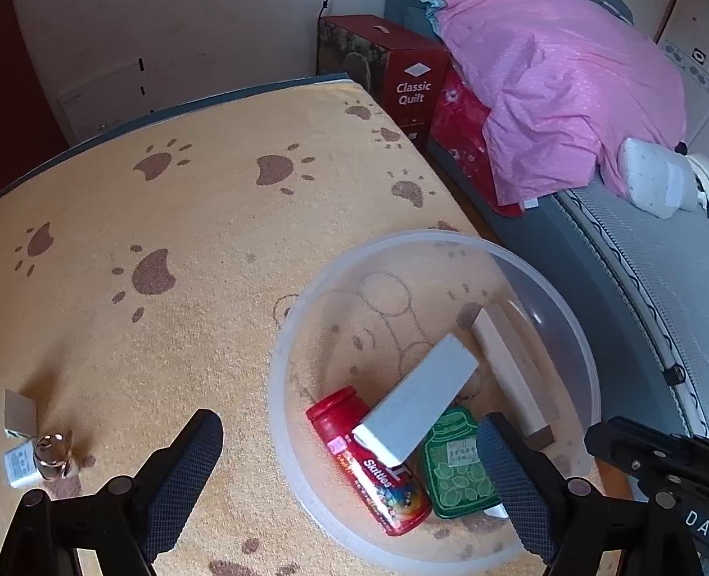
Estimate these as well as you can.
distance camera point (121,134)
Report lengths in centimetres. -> 32.9 centimetres
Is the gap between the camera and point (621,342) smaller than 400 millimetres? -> no
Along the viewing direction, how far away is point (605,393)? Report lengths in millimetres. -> 869 millimetres
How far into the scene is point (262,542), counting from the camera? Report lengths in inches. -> 6.4 inches
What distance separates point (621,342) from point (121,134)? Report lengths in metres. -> 1.225 metres
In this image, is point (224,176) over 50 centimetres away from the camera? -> no
